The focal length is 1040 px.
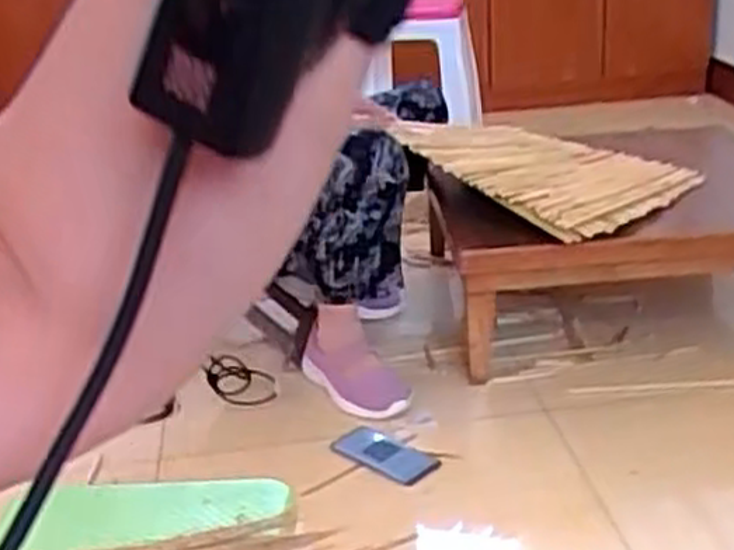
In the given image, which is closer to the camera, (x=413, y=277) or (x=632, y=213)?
(x=632, y=213)

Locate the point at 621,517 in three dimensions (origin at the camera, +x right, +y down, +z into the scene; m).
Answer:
(0.395, 0.375, 1.564)

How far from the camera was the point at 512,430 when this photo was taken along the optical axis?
1.679 m

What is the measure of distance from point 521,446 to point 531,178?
1.456ft

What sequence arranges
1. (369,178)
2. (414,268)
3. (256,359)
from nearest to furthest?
1. (369,178)
2. (256,359)
3. (414,268)

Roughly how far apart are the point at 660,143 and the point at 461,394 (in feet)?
3.179

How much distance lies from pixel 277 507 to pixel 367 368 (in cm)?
95.9

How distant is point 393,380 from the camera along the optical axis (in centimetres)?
175.5

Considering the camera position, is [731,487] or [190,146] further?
[731,487]

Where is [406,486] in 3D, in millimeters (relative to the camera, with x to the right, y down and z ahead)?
(58, 306, 1480)

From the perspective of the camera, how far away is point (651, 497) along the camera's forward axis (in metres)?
1.576

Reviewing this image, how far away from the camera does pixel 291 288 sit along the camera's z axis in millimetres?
1981

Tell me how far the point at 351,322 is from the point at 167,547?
3.733 feet

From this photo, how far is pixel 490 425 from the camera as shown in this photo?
1.683 metres

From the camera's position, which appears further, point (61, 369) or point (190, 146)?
point (61, 369)

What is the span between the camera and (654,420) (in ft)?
5.262

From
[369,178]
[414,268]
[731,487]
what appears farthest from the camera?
[414,268]

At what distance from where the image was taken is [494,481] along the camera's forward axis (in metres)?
1.693

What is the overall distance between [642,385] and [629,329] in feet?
0.701

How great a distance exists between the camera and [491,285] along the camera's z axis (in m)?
1.701

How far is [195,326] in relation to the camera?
291 millimetres

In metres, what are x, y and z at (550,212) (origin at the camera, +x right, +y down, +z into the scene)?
(0.290, -0.097, 1.621)

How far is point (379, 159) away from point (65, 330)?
1171 mm
